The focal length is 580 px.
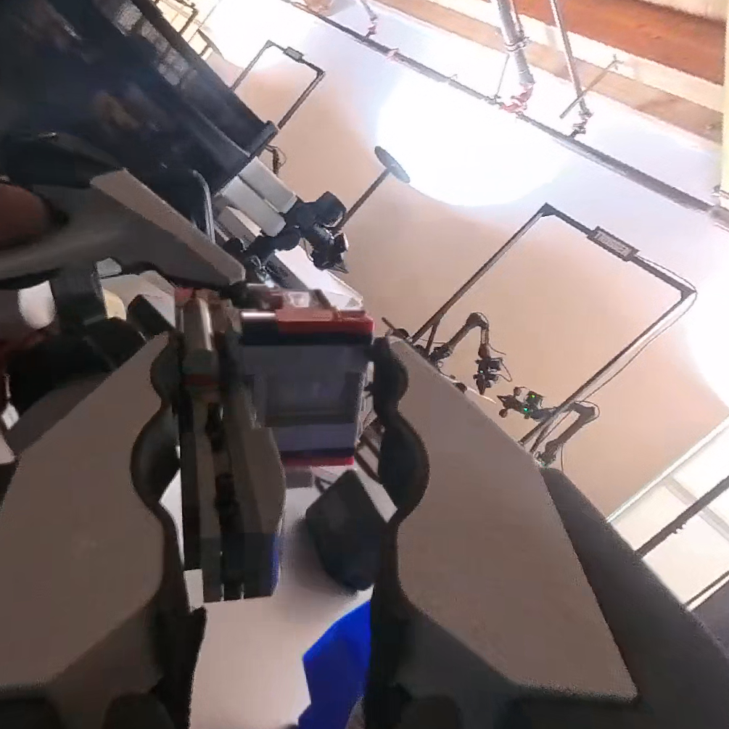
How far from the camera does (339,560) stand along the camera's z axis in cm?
41.9

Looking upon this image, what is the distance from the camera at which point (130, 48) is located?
33.73 inches

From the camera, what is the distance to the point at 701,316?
12.679 ft

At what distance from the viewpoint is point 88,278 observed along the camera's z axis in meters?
0.22

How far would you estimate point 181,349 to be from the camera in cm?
13.4

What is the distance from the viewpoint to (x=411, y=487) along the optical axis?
0.10 m

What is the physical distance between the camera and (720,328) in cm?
380.0

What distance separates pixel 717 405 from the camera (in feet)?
12.10
